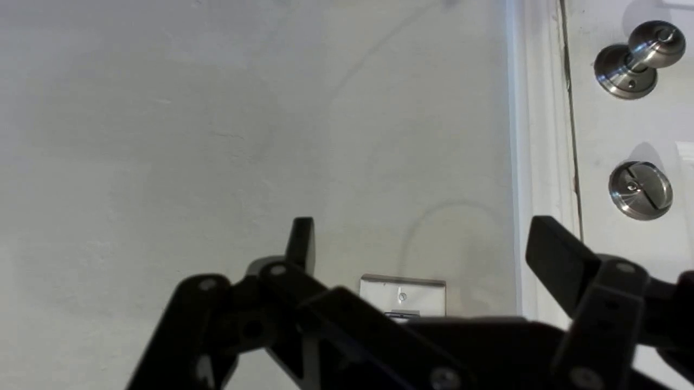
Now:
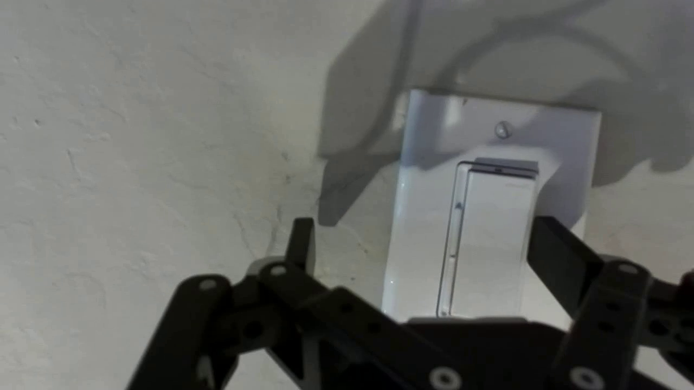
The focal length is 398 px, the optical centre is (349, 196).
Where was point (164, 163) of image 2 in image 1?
hidden
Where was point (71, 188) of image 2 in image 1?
hidden
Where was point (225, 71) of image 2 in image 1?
hidden
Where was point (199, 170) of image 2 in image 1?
hidden
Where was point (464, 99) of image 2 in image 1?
[384, 283]
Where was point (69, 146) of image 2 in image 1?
hidden
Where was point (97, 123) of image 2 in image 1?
hidden
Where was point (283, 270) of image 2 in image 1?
on the gripper
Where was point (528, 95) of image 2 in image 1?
[413, 279]
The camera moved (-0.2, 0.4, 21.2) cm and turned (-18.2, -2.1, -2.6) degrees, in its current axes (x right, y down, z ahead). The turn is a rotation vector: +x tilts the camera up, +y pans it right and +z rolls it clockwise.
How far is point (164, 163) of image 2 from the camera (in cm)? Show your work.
Match in image 1: hidden, so can't triangulate
Depth: about 17.7 cm
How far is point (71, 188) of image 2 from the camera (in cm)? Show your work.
Match in image 1: hidden, so can't triangulate
Depth: about 17.9 cm
